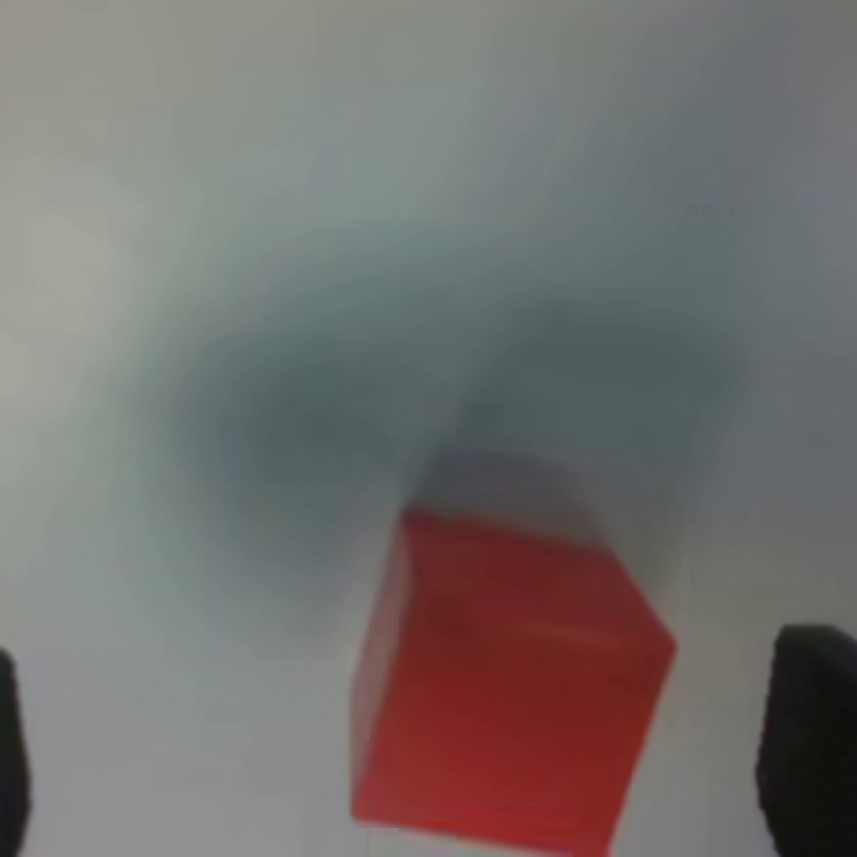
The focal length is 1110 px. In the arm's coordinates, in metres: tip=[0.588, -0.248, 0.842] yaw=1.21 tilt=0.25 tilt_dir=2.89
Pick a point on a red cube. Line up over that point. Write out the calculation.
Red cube: pixel (515, 703)
Where the gripper would land: (355, 527)
Offset right in the picture: about 0.022 m
Offset up in the picture: about -0.015 m
Picture right, in the arm's axes = (cos(yaw), sin(yaw)) = (cos(1.21), sin(1.21)) = (0.353, 0.936)
Picture up, in the arm's axes = (-sin(yaw), cos(yaw)) = (-0.936, 0.353)
Move = offset right * picture right + offset up * picture up = 0.022 * (0.353, 0.936) + (-0.015) * (-0.936, 0.353) = (0.022, 0.015) m
New position = tip + move = (0.588, -0.248) + (0.022, 0.015) = (0.610, -0.233) m
Length of the move = sqrt(0.022^2 + 0.015^2) = 0.027 m
Lined up before moving (within 0.02 m)? 0.027 >= 0.02, so no
